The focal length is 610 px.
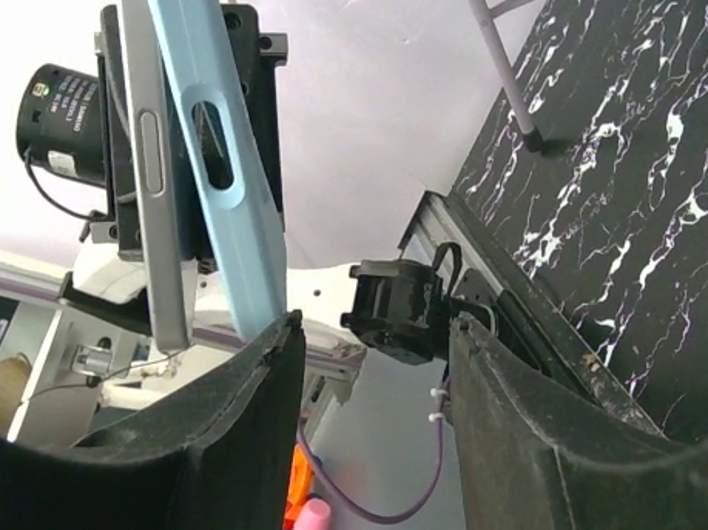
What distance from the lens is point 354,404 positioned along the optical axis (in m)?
0.887

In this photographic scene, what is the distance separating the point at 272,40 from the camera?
0.850ft

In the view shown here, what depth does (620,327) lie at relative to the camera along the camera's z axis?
0.440 m

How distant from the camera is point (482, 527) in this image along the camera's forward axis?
0.104 meters

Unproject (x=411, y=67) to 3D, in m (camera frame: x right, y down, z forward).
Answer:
(0.073, -0.252, 0.760)

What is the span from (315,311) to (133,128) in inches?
16.83

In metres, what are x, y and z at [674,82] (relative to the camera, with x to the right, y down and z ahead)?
(0.253, -0.144, 0.458)

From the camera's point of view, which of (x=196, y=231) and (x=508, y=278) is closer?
(x=196, y=231)

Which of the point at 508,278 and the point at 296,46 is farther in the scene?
the point at 296,46

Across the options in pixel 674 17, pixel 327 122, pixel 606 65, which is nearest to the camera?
pixel 674 17

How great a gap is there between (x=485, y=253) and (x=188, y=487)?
621mm

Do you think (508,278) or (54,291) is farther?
(54,291)

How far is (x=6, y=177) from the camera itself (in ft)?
2.522

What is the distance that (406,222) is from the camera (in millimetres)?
865

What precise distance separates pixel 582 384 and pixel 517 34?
1.512 ft

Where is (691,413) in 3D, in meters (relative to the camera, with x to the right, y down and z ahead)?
(0.208, 0.092, 0.363)

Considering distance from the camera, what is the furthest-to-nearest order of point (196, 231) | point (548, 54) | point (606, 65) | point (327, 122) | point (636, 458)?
1. point (327, 122)
2. point (548, 54)
3. point (606, 65)
4. point (196, 231)
5. point (636, 458)

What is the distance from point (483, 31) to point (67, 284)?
0.436 meters

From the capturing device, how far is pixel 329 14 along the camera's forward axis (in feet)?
2.359

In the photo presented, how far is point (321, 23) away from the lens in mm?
723

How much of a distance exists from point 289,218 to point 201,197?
71.8cm

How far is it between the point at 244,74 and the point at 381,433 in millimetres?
613

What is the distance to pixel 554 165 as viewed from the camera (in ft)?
1.914
